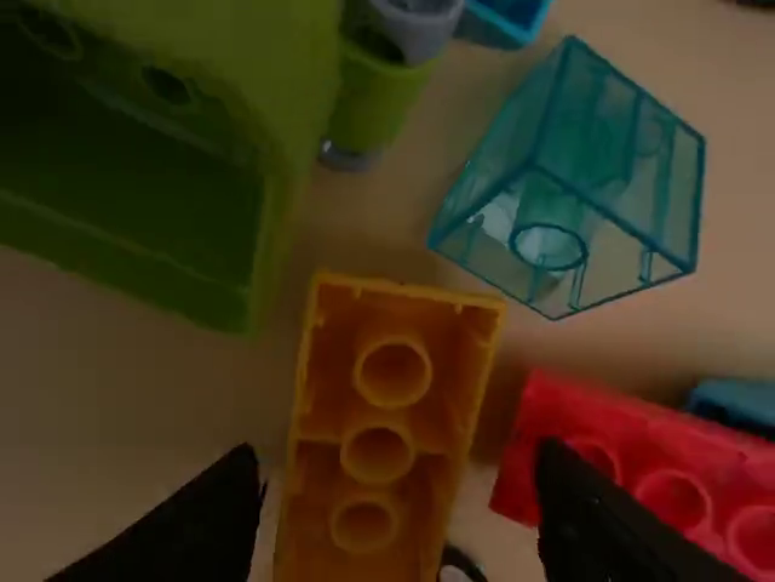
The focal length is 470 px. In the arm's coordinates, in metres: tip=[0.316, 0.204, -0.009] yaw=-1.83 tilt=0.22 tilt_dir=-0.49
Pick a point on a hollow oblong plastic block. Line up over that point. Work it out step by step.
Hollow oblong plastic block: pixel (377, 454)
Spot straight below the gripper: (400, 467)
Offset right in the image ≈ -0.004 m
Offset up in the image ≈ 0.009 m
Image right, in the arm's axes = (cos(yaw), sin(yaw)) = (cos(-1.83), sin(-1.83)) = (-0.256, -0.967)
Image up, in the arm's axes = (-sin(yaw), cos(yaw)) = (0.967, -0.256)
Move = offset right · image right + offset up · image up = -0.004 · (-0.256, -0.967) + 0.009 · (0.967, -0.256) = (0.010, 0.002) m
New position = tip + move = (0.316, 0.204) + (0.010, 0.002) = (0.326, 0.206) m
Distance to move = √(0.010² + 0.002²) = 0.010 m
Already lined up (within 0.02 m)? 0.010 < 0.02, so yes
